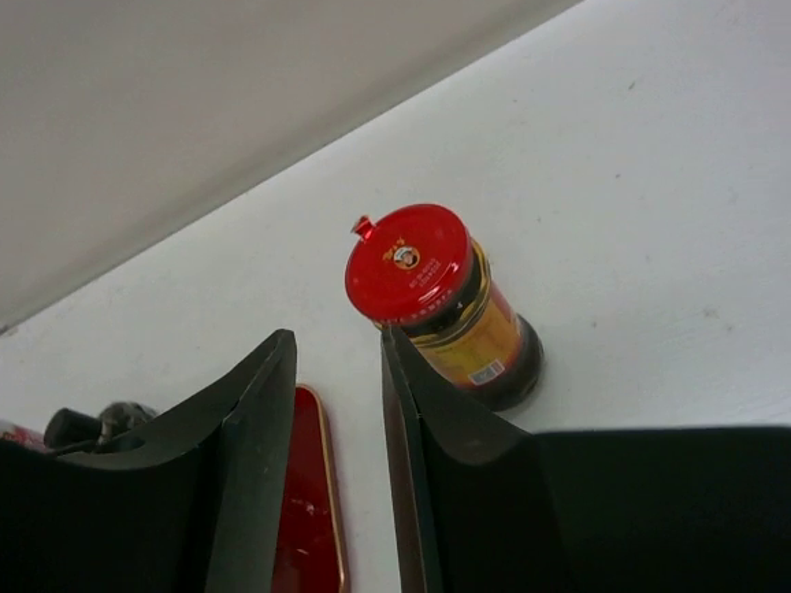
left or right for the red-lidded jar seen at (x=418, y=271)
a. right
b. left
a

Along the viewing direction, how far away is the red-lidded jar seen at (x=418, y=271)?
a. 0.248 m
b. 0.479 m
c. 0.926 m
a

